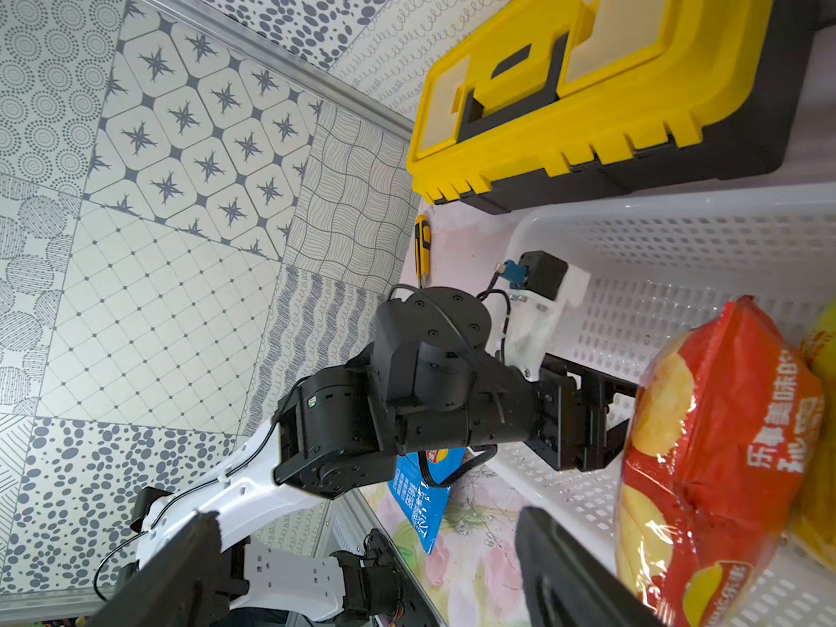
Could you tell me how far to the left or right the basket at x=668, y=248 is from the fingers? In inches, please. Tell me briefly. Just about 11 in right.
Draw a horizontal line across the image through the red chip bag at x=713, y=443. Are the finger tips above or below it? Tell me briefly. In the image, the finger tips are below the red chip bag at x=713, y=443.
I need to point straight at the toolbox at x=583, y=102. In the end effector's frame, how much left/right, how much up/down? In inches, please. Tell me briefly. The gripper should go 7 in right and 4 in up.
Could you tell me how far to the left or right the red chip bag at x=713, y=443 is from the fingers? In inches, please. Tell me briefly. Just about 6 in right.
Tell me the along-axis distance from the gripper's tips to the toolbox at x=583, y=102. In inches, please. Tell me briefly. 11 in along the approach axis.
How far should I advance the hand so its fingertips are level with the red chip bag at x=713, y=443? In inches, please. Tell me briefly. Around 3 in to go.
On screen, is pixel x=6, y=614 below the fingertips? Yes.
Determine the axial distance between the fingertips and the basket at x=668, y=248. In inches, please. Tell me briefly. Close to 11 in.
